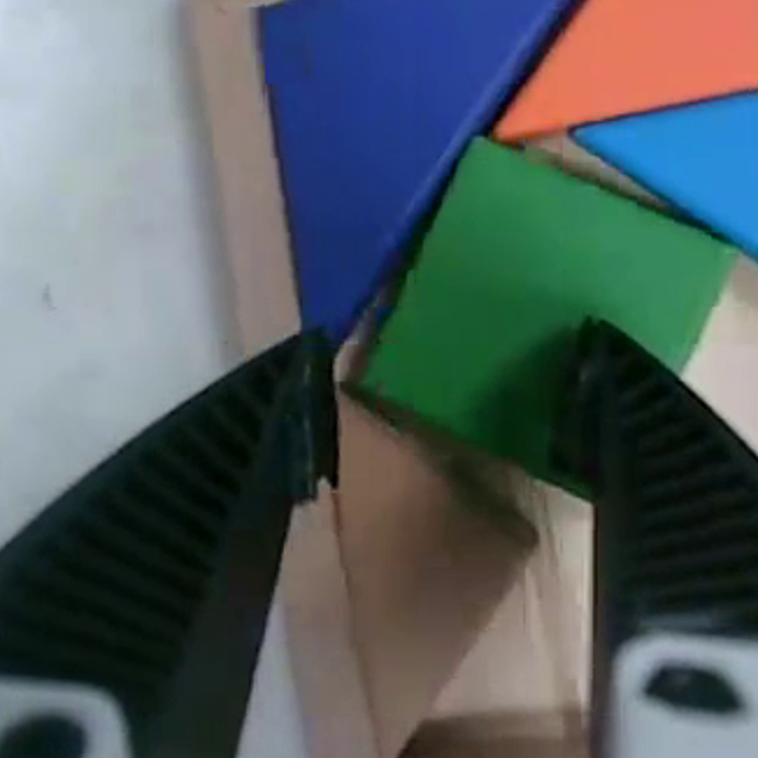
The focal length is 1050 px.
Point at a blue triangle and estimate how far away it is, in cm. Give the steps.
Location: (398, 68)
Opposite edges: (286, 0), (479, 133)
Apparent size = √((479 - 286)² + (133 - 0)²) = 234 px
Actual size ≈ 3.5 cm
Distance from the camera = focal length × actual size / apparent size = 1050 × 3.5 / 234 = 15.7 cm
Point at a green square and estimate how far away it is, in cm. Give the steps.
Location: (542, 291)
Opposite edges: (478, 456), (606, 189)
Apparent size = √((606 - 478)² + (456 - 189)²) = 296 px
Actual size ≈ 4.1 cm
Distance from the camera = focal length × actual size / apparent size = 1050 × 4.1 / 296 = 14.5 cm
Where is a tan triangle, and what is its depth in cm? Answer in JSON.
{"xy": [424, 570], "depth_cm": 15.0}
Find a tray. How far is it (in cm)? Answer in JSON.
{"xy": [224, 138], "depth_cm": 15.8}
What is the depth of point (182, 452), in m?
0.11
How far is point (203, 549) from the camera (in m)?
0.10
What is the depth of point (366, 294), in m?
0.15
